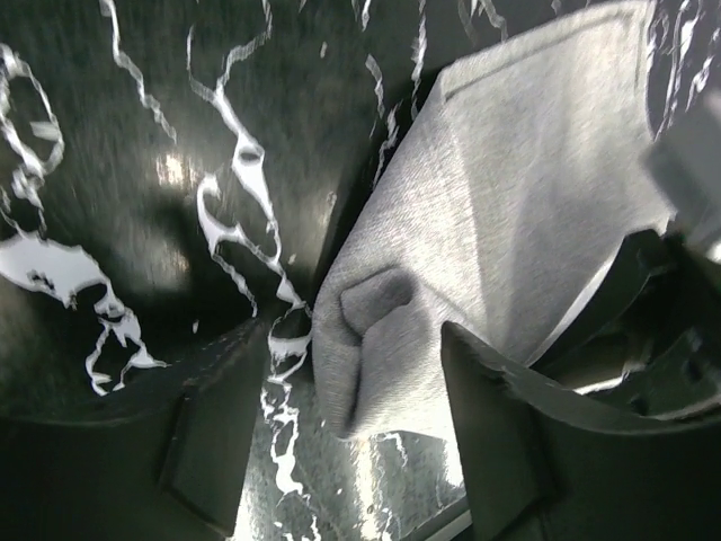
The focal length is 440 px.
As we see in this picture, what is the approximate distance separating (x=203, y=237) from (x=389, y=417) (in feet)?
0.311

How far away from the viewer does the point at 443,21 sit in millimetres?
169

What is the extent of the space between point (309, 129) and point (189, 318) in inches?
2.91

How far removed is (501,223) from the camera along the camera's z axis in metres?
0.210

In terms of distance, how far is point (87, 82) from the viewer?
0.364 ft

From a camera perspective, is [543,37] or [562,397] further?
[543,37]

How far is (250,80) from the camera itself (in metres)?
0.134

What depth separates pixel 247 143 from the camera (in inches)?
5.42

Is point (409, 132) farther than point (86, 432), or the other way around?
point (409, 132)

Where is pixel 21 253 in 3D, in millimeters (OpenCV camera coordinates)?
(-87, -6, 111)

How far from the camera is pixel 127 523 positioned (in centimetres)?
6.4

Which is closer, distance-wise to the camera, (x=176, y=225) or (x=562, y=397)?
(x=562, y=397)

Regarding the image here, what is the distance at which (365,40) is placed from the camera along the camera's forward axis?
0.500ft

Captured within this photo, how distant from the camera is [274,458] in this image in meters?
0.172

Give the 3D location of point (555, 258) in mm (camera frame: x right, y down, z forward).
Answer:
(106, -9, 240)

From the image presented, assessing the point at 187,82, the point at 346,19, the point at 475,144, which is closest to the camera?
the point at 187,82

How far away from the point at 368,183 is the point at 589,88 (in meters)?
0.144

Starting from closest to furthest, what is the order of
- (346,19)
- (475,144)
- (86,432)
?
1. (86,432)
2. (346,19)
3. (475,144)

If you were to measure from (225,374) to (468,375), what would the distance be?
6.0 cm

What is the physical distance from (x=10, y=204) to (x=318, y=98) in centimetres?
9.3

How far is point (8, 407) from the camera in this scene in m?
0.117

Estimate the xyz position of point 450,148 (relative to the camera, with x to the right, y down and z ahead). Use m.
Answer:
(0.034, -0.049, 0.170)

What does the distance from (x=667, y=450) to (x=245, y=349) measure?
0.097m
